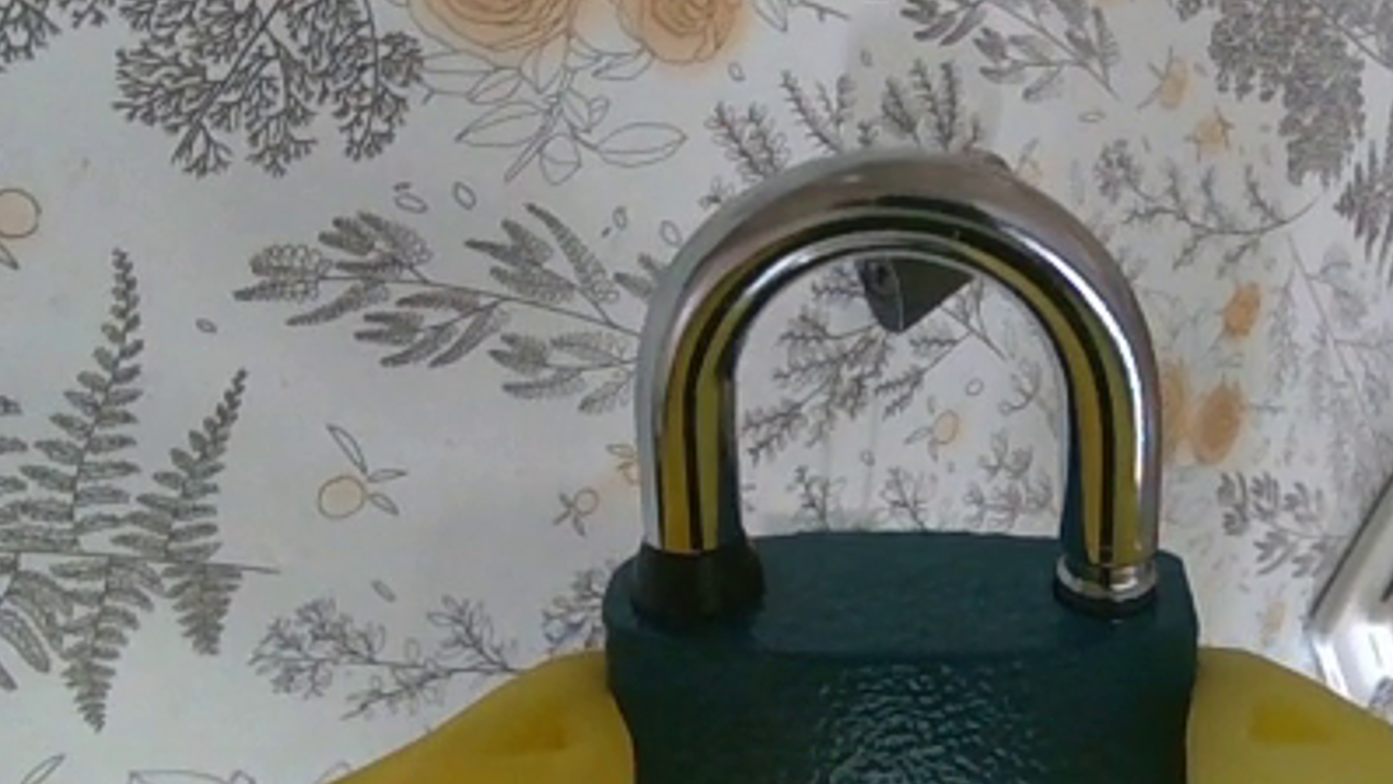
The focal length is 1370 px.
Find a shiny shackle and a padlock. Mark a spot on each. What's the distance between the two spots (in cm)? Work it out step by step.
Shiny shackle: at (880, 204), depth ≈ 7.7 cm
Padlock: at (911, 782), depth ≈ 8.3 cm
Gap in the image plane ≈ 3.5 cm
Depth gap = 8.3 - 7.7 = 0.6 cm
Distance = √(gap in the image plane² + depth gap²) = √(3.5² + 0.6²) = 3.6 cm
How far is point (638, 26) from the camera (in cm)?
27.0
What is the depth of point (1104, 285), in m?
0.078
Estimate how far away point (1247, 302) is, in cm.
45.7
